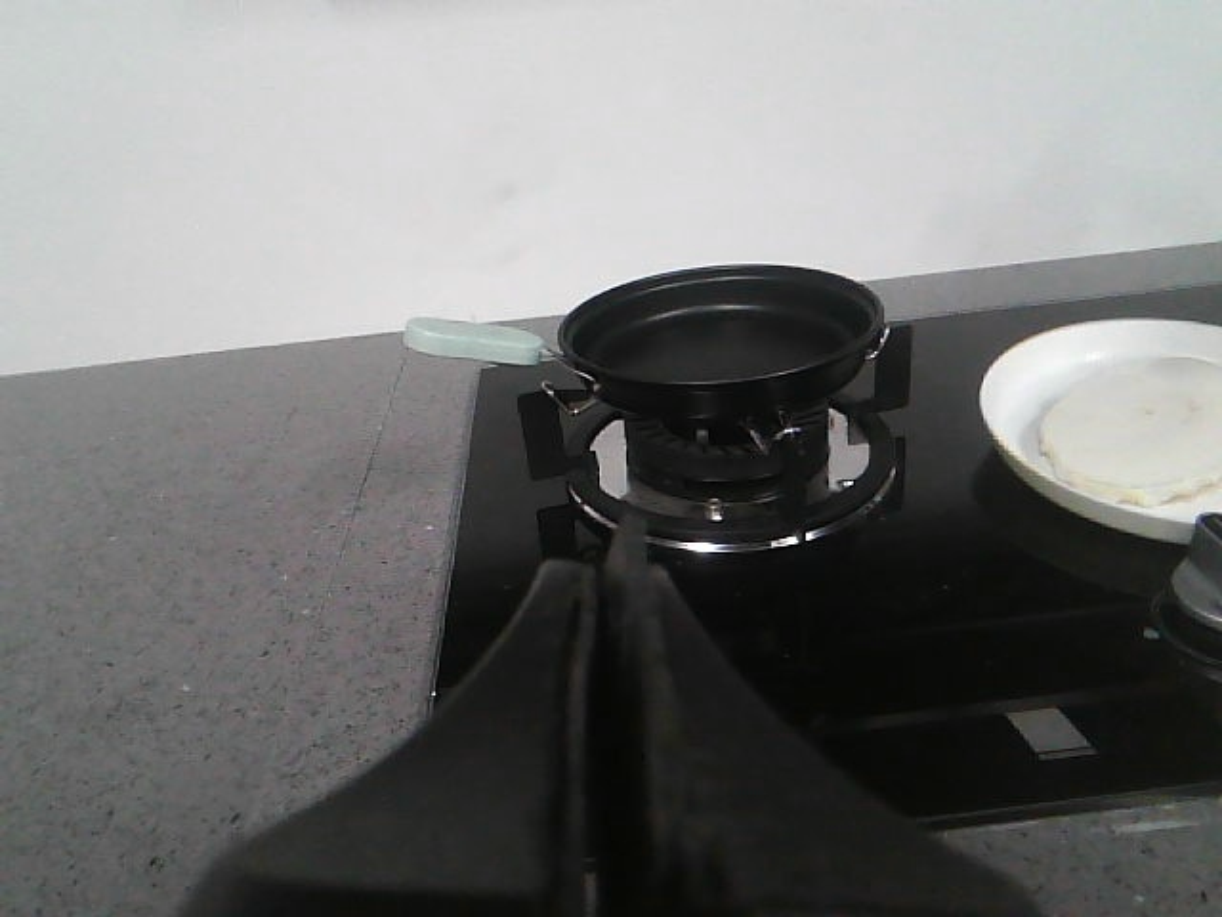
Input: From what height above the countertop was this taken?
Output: 26.9 cm.
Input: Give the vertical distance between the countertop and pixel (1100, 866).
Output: 0.0 cm.
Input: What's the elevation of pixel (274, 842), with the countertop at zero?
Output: 22.1 cm.
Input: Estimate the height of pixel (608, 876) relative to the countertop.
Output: 19.0 cm.
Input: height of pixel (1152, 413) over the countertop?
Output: 2.9 cm.
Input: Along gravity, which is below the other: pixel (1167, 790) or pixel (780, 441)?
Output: Pixel (1167, 790).
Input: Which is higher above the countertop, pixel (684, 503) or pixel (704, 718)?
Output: Pixel (704, 718).
